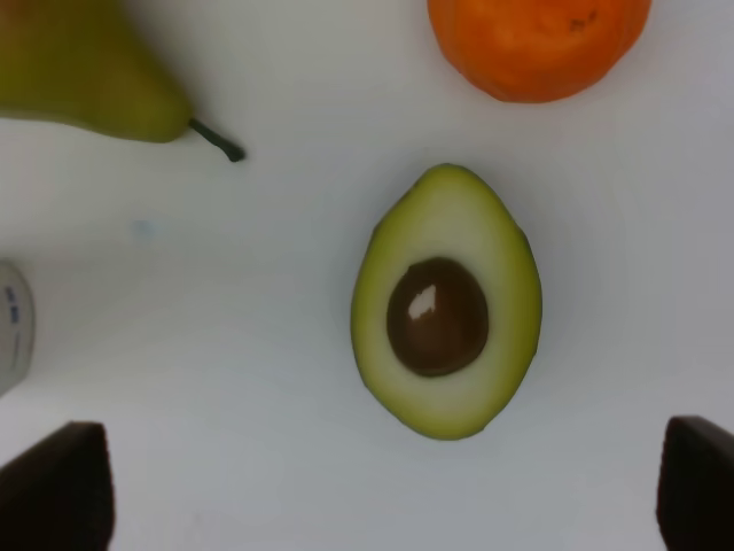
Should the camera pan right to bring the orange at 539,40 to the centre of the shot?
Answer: yes
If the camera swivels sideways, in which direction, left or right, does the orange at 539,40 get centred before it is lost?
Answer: right
